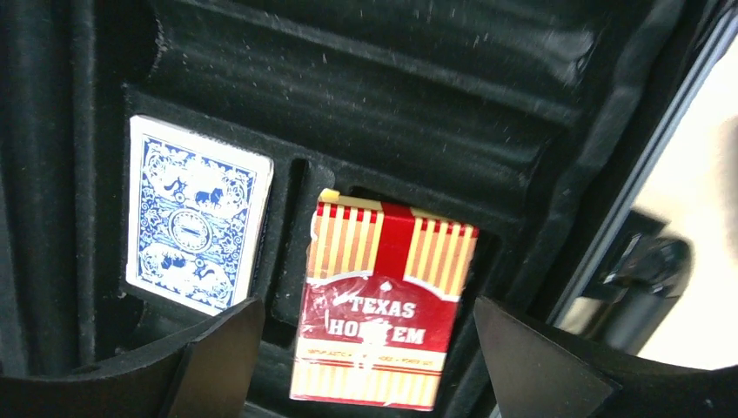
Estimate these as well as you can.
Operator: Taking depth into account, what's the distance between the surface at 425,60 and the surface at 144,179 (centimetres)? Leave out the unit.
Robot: 13.5
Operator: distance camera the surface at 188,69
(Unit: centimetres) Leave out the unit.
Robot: 16.4
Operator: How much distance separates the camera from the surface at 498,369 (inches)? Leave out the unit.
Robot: 4.8
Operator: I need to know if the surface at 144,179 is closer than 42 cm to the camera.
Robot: yes
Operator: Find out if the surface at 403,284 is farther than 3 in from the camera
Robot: yes
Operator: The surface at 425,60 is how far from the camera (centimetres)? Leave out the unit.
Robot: 13.7
